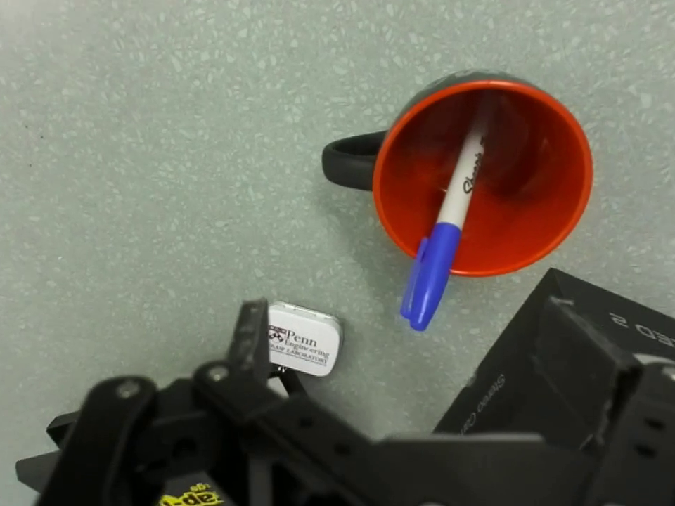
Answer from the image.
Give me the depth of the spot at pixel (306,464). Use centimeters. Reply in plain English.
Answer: The depth of the spot at pixel (306,464) is 8.2 cm.
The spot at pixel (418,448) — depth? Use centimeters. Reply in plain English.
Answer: In this image, the depth of the spot at pixel (418,448) is roughly 9.4 cm.
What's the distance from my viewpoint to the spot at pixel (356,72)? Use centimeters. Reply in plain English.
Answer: From the viewpoint of this photo, the spot at pixel (356,72) is 29.8 cm away.
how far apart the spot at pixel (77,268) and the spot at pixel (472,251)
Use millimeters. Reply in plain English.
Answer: The segment joining the spot at pixel (77,268) and the spot at pixel (472,251) has a length of 311 mm.
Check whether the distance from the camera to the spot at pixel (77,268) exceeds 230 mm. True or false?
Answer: true
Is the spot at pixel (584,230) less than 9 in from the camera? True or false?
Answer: false
